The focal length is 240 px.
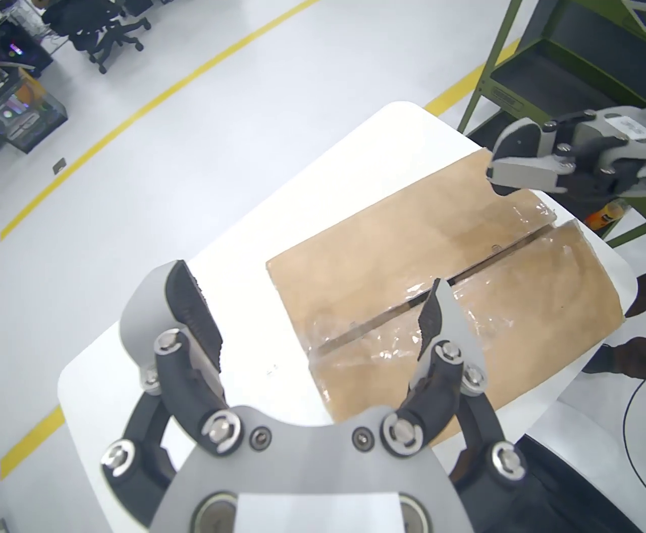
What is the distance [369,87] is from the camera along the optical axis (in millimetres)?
1376

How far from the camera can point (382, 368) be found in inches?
9.11

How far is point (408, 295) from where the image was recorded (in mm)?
246

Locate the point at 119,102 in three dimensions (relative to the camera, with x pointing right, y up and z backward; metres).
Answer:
(-1.472, 1.257, -1.698)

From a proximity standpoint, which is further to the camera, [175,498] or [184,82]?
[184,82]

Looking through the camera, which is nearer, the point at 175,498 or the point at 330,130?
the point at 175,498

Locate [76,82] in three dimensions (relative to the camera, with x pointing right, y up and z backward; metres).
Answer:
(-2.151, 1.688, -1.936)

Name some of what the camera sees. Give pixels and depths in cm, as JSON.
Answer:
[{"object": "green metal rack", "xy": [555, 55], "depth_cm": 71.0}]

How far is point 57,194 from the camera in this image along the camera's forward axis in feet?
4.91

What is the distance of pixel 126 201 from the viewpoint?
4.492 ft

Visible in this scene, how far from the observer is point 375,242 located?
272mm

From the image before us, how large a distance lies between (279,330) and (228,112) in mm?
1579

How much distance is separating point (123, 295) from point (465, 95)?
2.11m

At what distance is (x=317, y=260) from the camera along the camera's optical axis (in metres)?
0.28

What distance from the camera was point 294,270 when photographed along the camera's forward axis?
0.28m

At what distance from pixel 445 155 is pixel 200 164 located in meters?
1.34

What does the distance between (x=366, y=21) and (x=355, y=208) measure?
1.99 meters

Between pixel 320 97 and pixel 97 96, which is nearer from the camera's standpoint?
pixel 320 97
